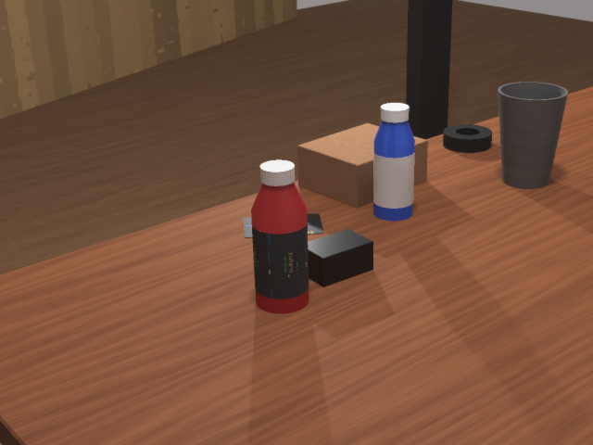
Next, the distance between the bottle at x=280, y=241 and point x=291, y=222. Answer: About 2.0 cm.
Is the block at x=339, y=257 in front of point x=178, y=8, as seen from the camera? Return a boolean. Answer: True
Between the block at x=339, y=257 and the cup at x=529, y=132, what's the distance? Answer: About 32.0 cm.
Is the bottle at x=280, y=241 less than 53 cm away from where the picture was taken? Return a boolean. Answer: False
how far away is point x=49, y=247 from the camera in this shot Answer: About 293.7 cm.
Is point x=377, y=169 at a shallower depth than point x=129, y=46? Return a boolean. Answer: True
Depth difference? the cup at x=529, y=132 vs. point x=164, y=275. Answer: About 14.6 cm.
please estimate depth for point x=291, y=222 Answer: About 78.7 cm.
